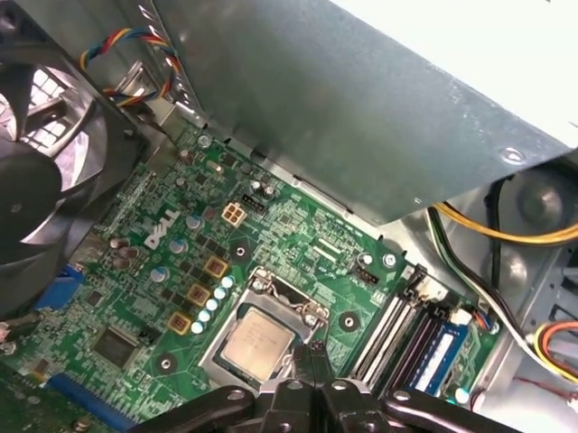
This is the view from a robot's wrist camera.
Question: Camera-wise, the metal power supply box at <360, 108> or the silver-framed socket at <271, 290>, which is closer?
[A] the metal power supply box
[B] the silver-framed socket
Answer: A

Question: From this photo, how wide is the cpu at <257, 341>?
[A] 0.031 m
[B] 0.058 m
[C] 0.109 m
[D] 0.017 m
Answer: A

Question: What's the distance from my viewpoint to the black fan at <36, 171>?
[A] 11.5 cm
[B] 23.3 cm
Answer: A

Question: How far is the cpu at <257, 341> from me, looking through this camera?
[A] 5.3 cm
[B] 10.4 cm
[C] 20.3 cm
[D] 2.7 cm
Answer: C

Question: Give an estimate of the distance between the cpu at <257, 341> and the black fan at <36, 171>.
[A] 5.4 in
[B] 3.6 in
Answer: A

